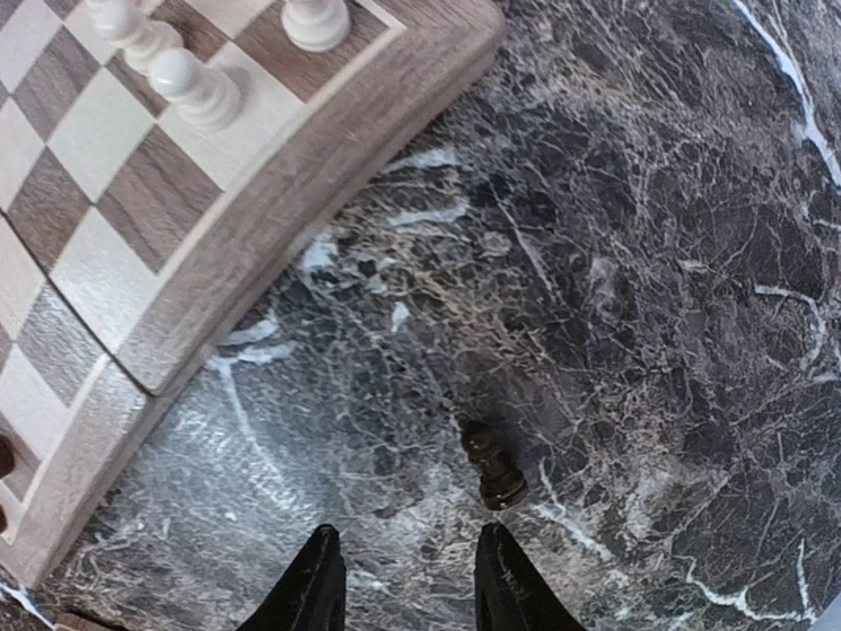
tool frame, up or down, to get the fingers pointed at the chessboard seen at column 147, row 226 up
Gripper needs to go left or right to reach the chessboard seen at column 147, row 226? left
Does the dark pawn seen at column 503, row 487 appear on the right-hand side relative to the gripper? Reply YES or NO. YES.
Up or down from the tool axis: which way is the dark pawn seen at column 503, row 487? down
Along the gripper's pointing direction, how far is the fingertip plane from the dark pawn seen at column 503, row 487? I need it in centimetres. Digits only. 3.9
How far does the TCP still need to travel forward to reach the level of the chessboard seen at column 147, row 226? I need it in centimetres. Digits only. 4.3
